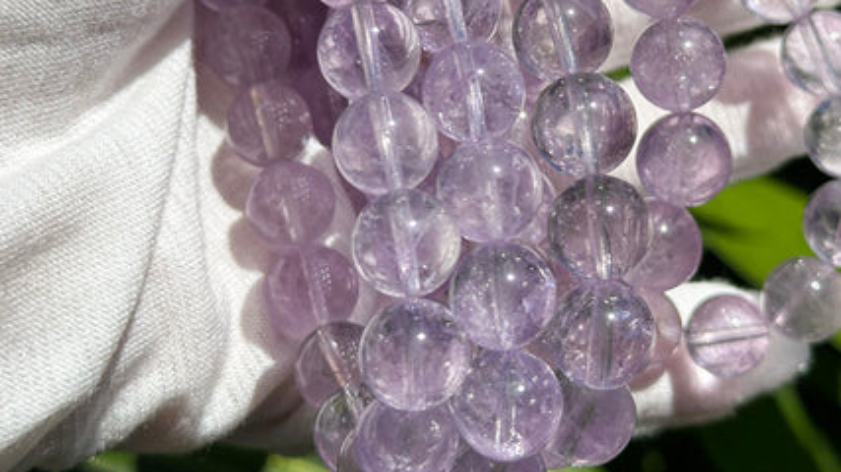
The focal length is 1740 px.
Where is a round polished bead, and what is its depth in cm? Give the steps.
Position in the image: (414, 354)
Endpoints: (406, 410), (422, 301)
Span in the image = sqrt((422 - 406)^2 + (410 - 301)^2) = 110 px
Actual span ≈ 1.1 cm
Depth = focal length * actual span / span in the image = 1740 * 1.1 / 110 = 17.4 cm
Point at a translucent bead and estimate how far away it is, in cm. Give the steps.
Position in the image: (404, 242)
Endpoints: (363, 209), (448, 278)
Span in the image = sqrt((448 - 363)^2 + (278 - 209)^2) = 109 px
Actual span ≈ 1.1 cm
Depth = focal length * actual span / span in the image = 1740 * 1.1 / 109 = 17.6 cm
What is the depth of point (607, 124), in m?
0.179
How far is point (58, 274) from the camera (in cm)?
18.3
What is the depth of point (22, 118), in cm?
18.6
